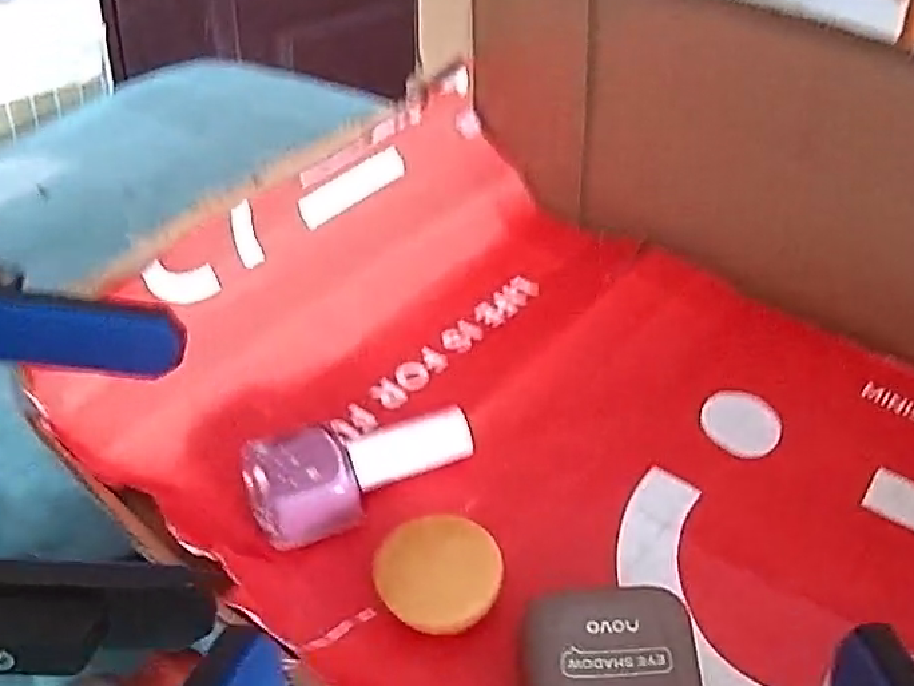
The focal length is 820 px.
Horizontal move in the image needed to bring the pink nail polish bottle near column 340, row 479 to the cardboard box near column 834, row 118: right.
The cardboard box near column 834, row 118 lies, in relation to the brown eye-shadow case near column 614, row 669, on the right side of it in the image.
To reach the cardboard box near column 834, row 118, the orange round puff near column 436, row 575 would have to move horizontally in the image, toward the right.
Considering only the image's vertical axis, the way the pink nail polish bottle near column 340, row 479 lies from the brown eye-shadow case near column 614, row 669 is up.
